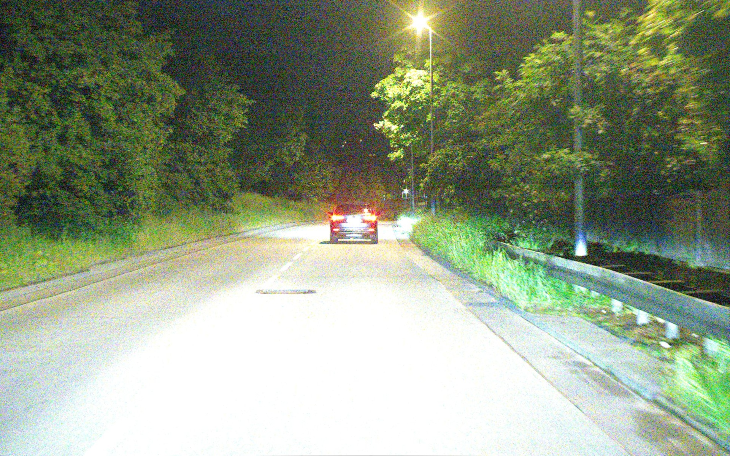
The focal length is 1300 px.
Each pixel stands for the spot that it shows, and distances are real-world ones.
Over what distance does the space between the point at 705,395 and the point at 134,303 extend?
1142 centimetres

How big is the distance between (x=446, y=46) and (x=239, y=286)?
3147cm

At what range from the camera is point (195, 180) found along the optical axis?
50543 millimetres

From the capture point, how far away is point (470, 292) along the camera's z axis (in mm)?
20973

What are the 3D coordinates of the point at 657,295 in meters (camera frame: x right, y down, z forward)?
(2.84, 0.69, 12.54)

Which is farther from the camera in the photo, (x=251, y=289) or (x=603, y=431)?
(x=251, y=289)

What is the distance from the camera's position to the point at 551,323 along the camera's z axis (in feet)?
50.3

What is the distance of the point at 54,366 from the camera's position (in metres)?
11.7

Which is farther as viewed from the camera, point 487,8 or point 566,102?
point 487,8

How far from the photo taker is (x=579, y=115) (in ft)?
57.3

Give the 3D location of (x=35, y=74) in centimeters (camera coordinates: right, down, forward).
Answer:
(-767, -346, 3055)

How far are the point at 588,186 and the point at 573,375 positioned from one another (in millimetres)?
6224

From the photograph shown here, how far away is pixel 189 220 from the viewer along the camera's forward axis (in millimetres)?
43350

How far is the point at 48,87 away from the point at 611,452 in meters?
22.6

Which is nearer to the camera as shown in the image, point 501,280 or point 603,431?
point 603,431

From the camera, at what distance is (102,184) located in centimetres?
3020

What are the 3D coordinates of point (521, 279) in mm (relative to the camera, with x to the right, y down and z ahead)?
(2304, 810, 18832)

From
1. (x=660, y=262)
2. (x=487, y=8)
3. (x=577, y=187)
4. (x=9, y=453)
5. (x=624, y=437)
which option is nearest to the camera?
(x=9, y=453)

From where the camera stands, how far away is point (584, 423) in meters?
8.89

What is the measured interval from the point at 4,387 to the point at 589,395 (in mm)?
4667

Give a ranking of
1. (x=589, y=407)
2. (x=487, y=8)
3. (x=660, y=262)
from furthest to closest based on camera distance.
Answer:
(x=487, y=8) → (x=660, y=262) → (x=589, y=407)

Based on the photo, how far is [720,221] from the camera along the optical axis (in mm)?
14445

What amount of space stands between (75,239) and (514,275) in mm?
11371
